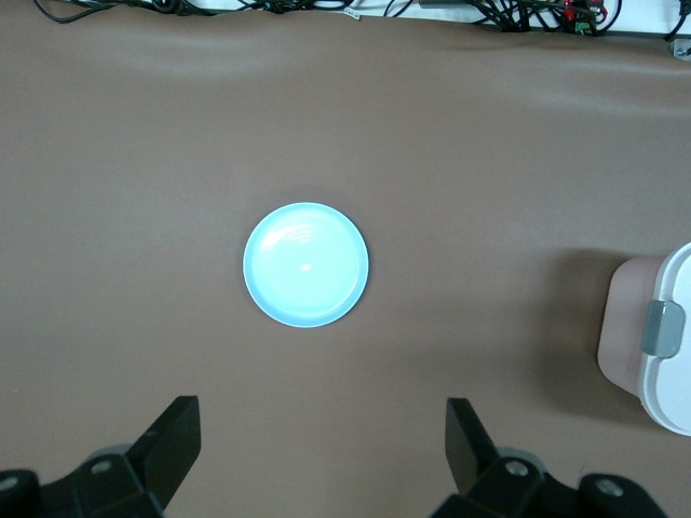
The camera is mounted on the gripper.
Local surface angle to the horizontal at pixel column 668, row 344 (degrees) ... 3
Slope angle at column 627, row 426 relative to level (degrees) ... 0
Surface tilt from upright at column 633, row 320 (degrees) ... 7
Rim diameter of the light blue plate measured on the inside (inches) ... 6.6
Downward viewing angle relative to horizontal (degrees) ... 90
